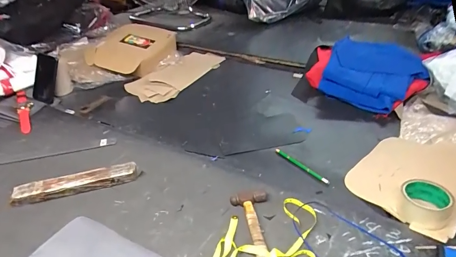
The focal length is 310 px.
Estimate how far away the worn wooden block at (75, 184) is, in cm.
70.7
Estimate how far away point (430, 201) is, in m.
0.58
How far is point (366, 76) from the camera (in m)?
1.02
